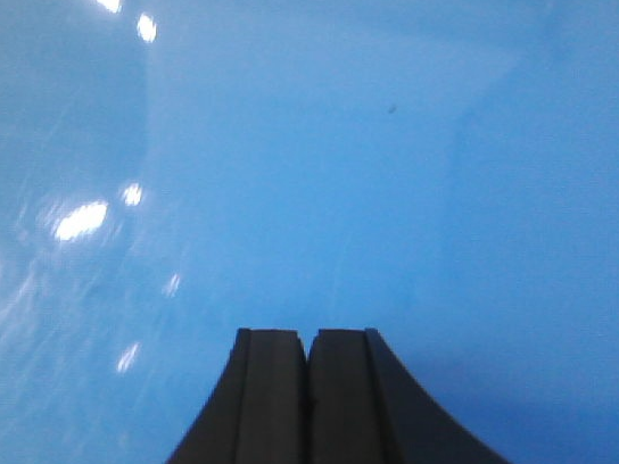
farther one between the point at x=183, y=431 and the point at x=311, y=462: point at x=183, y=431
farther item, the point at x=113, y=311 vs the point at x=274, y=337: point at x=113, y=311
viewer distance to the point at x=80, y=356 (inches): 8
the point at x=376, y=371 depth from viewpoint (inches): 4
